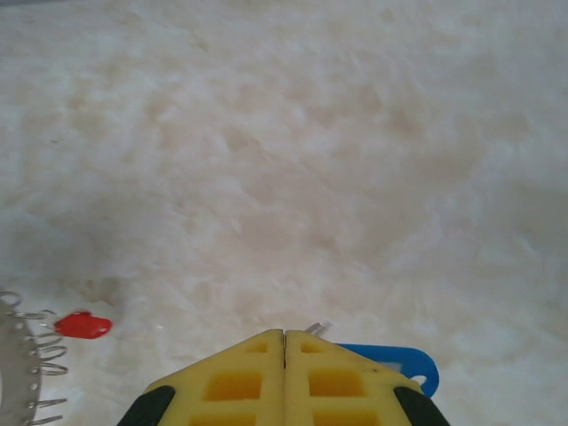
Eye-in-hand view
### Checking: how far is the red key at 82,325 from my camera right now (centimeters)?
~30.5 centimeters.

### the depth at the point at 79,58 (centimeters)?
~49.6 centimeters.

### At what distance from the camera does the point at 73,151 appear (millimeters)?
~420 millimeters.

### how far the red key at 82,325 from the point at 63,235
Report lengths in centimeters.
~11.7 centimeters.

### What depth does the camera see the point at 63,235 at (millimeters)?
~372 millimeters.

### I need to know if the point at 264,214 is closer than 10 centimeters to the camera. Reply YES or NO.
NO.

